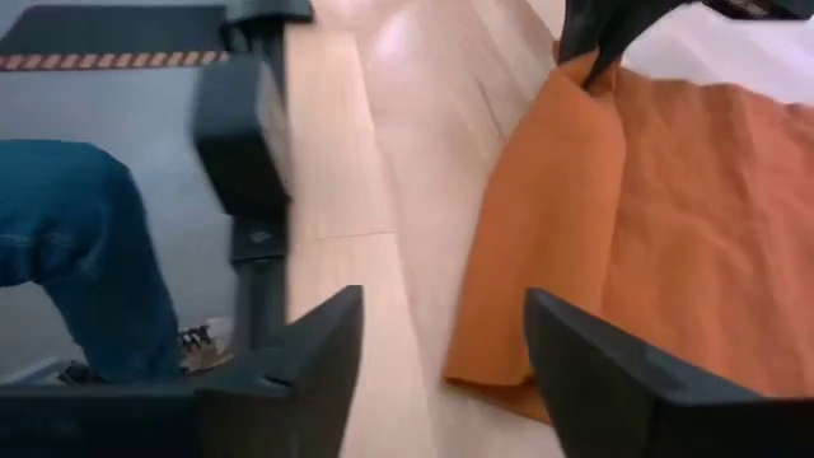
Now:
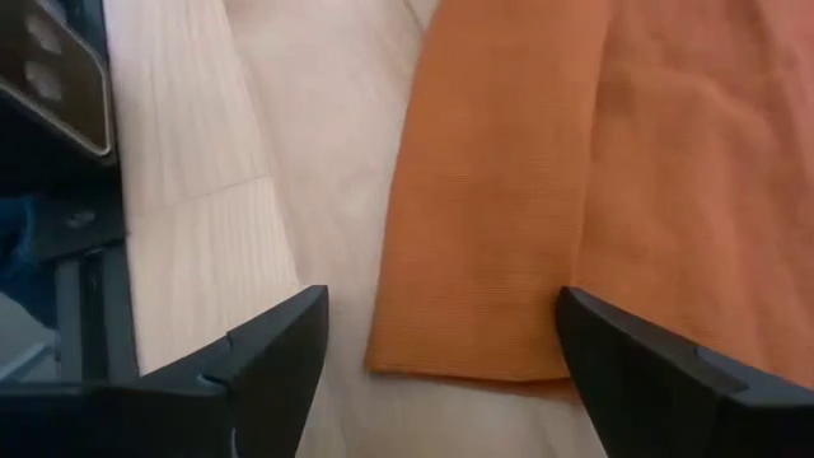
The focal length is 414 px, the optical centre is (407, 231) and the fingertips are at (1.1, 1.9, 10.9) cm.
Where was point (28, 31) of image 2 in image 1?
[273, 116]
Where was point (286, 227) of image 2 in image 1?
[403, 270]
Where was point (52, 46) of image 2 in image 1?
[280, 124]
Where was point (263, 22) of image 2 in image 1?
[397, 127]
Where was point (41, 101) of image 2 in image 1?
[276, 152]
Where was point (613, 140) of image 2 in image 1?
[629, 253]
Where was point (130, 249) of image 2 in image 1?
[288, 265]
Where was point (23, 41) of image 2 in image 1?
[273, 121]
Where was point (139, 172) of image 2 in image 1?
[302, 212]
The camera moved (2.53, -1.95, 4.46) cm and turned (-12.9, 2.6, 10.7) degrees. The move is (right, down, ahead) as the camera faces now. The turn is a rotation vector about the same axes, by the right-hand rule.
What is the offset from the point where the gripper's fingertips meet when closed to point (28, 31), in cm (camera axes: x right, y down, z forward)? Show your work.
In image 1: (273, 116)
Lens distortion: small
Without the rotation = (273, 116) rotated by (12.9, -2.6, -10.7) degrees = (209, 37)
Shift in x = 209 - 28 = 181 px
Pixels from centre = 209 - 407 = -198 px
Depth = (focal length * move right - pixels from centre * move ahead) / shift = (414 * 2.53 - (-198) * 4.46) / 181 = (1047.42 - (-883.08)) / 181 = 1930.5 / 181 = 10.7 cm
Right of the camera = (x - centre x) * depth / focal length = (28 - 407) * 10.7 / 414 = -9.8 cm
Down from the camera = (y - centre y) * depth / focal length = (31 - 231) * 10.7 / 414 = -5.2 cm
Offset = (right, down, depth) - fingertips = (-9.8, -5.2, 10.7) - (1.1, 1.9, 10.9) = (-10.9, -7.1, -0.2) cm
Between the fingers? no
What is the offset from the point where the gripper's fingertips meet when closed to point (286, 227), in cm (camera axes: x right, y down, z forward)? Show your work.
In image 1: (403, 270)
Lens distortion: small
Without the rotation = (403, 270) rotated by (12.9, -2.6, -10.7) degrees = (383, 179)
Shift in x = 383 - 286 = 97 px
Pixels from centre = 383 - 407 = -24 px
Depth = (focal length * move right - pixels from centre * move ahead) / shift = (414 * 2.53 - (-24) * 4.46) / 97 = (1047.42 - (-107.04)) / 97 = 1154.46 / 97 = 11.9 cm
Right of the camera = (x - centre x) * depth / focal length = (286 - 407) * 11.9 / 414 = -3.5 cm
Down from the camera = (y - centre y) * depth / focal length = (227 - 231) * 11.9 / 414 = -0.1 cm
Offset = (right, down, depth) - fingertips = (-3.5, -0.1, 11.9) - (1.1, 1.9, 10.9) = (-4.6, -2.0, 1.0) cm
Between the fingers? no
